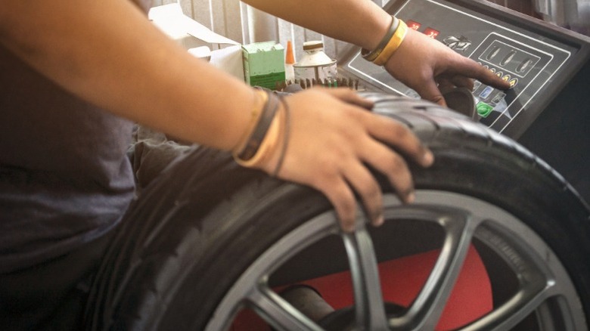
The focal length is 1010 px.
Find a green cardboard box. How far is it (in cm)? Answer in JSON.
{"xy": [263, 63], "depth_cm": 182.3}
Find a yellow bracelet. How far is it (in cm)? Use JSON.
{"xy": [392, 44], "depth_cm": 117.1}
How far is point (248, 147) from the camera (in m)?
0.85
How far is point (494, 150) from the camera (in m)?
0.90
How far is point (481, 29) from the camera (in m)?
1.27
